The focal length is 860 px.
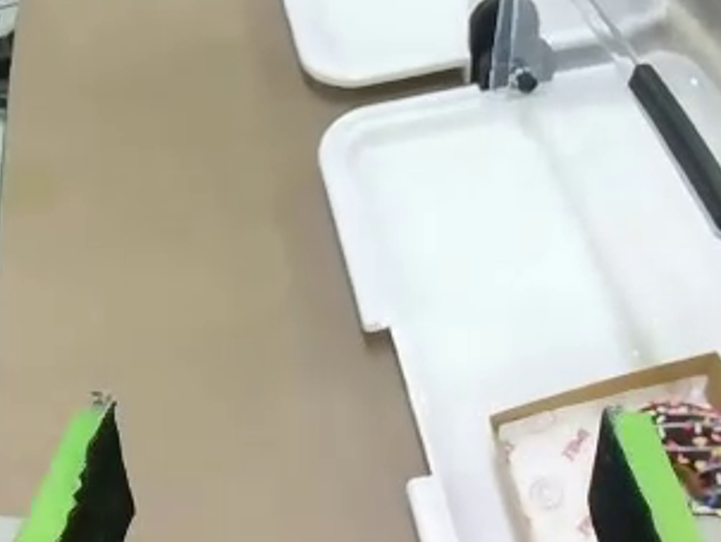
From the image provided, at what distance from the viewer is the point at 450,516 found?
43.6 centimetres

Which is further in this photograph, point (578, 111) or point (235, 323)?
point (578, 111)

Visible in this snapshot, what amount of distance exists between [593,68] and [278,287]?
28.4 centimetres

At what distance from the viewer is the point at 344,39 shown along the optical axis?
68.2 centimetres

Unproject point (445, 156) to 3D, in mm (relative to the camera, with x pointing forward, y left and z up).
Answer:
(600, -60, 80)

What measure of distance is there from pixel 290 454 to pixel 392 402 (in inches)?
2.66

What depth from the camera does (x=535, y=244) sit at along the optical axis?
0.554 m

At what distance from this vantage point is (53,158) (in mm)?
634

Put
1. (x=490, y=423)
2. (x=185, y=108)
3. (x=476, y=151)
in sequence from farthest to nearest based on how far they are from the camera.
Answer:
(x=185, y=108) → (x=476, y=151) → (x=490, y=423)

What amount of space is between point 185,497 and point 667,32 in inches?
14.23

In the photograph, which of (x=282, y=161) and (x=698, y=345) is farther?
(x=282, y=161)

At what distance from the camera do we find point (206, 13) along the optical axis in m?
0.725

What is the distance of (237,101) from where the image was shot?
2.157 ft

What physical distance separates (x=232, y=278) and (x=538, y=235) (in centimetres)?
20.3

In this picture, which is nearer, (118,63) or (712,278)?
(712,278)

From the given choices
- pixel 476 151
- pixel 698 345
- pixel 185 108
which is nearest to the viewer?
pixel 698 345

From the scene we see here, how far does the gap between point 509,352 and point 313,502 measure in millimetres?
146

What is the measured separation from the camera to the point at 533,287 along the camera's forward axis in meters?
0.536

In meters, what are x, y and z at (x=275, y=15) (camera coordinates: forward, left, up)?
(0.716, 0.072, 0.219)

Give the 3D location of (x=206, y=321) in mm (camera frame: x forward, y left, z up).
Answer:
(543, 98, -33)

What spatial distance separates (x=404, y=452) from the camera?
0.487 m

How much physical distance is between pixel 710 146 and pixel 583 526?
21.7 cm

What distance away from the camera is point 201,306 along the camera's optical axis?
550mm
